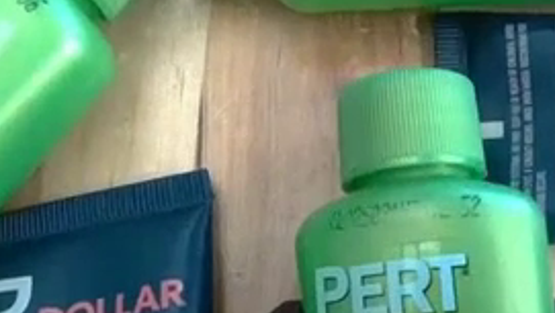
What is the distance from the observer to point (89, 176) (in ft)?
0.409

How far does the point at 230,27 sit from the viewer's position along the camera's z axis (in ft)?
0.425

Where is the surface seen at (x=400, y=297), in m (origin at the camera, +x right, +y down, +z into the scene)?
(0.016, 0.018, 0.084)

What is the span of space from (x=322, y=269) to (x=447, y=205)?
0.062 feet

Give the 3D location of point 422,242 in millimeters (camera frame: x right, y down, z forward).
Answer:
(19, 11, 84)

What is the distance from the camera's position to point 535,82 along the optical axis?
11.0cm

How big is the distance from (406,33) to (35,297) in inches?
3.13

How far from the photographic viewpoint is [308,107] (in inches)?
4.84

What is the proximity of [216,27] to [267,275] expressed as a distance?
0.157 feet

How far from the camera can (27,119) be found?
0.365ft

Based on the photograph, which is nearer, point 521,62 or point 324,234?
point 324,234

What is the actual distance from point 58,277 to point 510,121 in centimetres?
8.0

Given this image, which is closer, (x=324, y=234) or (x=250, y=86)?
(x=324, y=234)

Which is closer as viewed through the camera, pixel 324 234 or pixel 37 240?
pixel 324 234

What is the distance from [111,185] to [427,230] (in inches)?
2.47

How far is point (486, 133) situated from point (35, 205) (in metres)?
0.079

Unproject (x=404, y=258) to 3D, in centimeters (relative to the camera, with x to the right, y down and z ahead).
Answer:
(1.7, 1.3, 8.4)

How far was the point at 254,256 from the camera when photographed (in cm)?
11.6

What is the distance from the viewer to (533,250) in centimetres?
8.5

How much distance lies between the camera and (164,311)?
4.30 inches

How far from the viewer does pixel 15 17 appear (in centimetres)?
10.9
